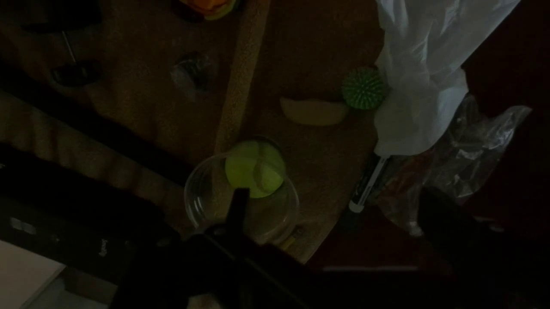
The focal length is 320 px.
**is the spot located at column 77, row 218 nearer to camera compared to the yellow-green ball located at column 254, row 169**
no

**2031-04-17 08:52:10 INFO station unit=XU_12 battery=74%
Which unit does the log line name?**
XU_12

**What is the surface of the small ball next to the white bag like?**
It is covered all over in small bumps or spikes.

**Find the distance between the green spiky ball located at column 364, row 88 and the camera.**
It's 278mm away.

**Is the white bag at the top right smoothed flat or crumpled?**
The white bag is crumpled.

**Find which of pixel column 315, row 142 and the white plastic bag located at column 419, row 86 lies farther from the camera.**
Pixel column 315, row 142 lies farther out.

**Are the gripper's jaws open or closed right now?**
They look open.

